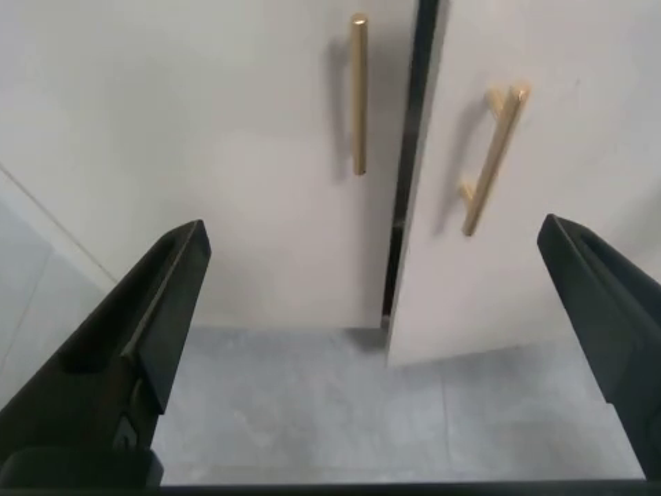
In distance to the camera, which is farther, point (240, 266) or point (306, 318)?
point (306, 318)

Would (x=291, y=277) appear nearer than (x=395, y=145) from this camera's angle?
No

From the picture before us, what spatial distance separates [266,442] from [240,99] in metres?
0.643

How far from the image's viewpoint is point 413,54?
13.02 inches

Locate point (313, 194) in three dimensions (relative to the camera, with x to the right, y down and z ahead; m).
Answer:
(-0.019, -0.056, 0.471)

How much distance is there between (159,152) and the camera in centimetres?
42.1

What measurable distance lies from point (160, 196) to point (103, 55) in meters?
0.166

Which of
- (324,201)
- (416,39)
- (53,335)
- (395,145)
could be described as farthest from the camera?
(53,335)

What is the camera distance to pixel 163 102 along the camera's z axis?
1.219 feet

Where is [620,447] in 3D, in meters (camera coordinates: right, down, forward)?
(0.533, 0.366, 0.791)

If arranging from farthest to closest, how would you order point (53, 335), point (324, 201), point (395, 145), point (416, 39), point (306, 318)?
point (306, 318) > point (53, 335) > point (324, 201) > point (395, 145) > point (416, 39)

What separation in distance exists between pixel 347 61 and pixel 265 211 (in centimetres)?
20.8

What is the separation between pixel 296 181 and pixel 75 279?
1.245ft

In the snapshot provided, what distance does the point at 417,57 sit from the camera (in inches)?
13.12

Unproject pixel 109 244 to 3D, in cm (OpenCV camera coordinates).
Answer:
(-27.5, -0.4, 55.6)

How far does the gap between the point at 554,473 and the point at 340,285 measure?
1.744ft

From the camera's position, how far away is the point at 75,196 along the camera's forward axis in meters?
0.477

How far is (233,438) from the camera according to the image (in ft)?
2.636

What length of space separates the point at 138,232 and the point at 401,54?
1.207 ft

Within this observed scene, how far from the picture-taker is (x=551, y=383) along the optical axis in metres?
0.847

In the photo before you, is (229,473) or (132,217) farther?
(229,473)

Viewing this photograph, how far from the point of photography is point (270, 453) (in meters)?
0.792

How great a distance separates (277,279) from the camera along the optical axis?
631mm
